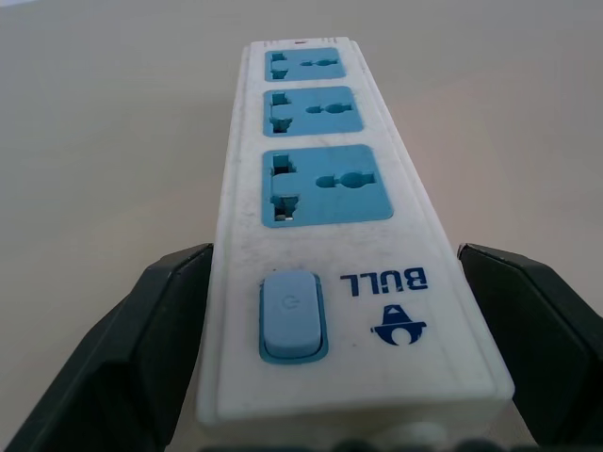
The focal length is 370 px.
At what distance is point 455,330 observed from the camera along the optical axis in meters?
0.069

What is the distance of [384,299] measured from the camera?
0.241ft

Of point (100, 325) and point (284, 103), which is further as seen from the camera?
point (284, 103)

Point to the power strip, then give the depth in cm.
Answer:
(320, 235), 8.5 cm

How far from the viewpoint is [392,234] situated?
0.277ft

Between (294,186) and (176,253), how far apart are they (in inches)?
1.34

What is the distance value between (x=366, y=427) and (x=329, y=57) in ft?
0.444

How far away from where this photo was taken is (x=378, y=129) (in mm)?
114

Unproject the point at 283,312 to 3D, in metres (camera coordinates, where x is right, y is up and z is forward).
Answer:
(-0.003, -0.016, 0.070)

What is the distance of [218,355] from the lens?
6.7 centimetres

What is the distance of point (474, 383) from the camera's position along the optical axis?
6.3 cm

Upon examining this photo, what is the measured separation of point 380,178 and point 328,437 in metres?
0.062

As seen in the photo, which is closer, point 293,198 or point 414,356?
point 414,356

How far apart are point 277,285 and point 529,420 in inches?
2.15

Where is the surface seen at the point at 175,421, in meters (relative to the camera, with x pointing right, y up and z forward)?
(-0.025, -0.038, 0.072)

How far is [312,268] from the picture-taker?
7.9cm

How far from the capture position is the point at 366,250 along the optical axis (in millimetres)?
82

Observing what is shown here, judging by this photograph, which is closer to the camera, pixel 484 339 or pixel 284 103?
pixel 484 339
